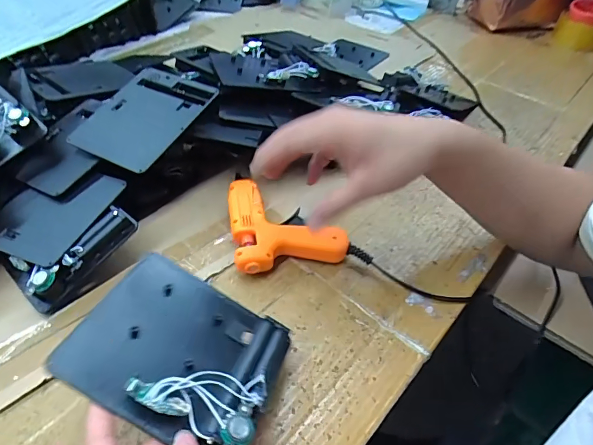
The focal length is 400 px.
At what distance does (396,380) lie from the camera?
12.92 inches

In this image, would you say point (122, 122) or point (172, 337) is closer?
point (172, 337)

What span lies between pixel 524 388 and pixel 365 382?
0.239 m

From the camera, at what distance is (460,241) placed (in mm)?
444

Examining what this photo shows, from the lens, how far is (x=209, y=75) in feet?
1.764

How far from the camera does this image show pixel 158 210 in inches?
17.39

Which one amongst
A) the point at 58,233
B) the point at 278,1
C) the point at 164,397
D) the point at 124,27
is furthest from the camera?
the point at 278,1

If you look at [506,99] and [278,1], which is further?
[278,1]

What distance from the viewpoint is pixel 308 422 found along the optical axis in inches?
11.86

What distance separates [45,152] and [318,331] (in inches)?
14.29

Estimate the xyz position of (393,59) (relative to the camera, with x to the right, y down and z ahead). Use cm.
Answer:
(17.7, -29.7, 75.1)

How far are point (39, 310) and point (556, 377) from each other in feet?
1.721

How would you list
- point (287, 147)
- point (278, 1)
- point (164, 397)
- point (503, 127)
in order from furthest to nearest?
point (278, 1)
point (503, 127)
point (287, 147)
point (164, 397)

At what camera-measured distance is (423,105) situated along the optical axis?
589mm

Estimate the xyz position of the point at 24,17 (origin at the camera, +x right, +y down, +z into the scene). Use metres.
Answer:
(-0.392, -0.295, 0.592)

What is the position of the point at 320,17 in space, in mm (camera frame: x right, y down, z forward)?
(52, -450, 904)

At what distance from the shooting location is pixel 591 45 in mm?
840

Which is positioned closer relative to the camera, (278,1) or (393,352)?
(393,352)

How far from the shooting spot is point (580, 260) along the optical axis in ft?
1.276

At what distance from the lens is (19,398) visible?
301 millimetres

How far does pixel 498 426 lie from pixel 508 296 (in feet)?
0.486

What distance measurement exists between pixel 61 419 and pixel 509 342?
441 millimetres

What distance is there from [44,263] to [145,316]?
133 millimetres
